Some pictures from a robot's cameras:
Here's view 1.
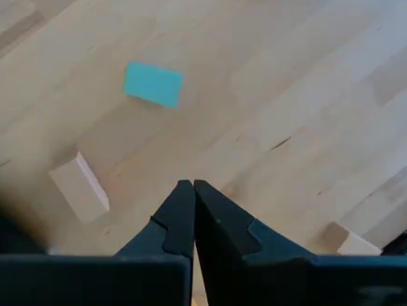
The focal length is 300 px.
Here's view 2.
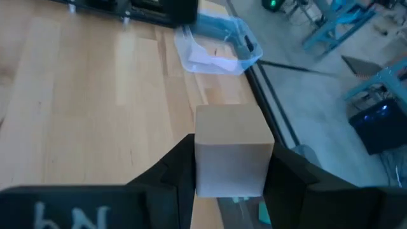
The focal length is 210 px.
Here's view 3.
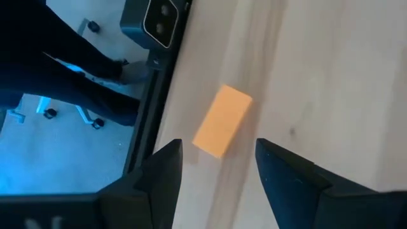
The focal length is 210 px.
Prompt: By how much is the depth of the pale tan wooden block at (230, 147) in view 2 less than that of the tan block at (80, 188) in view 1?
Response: 20.9 cm

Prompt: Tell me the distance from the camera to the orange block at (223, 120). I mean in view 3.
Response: 18.9 cm

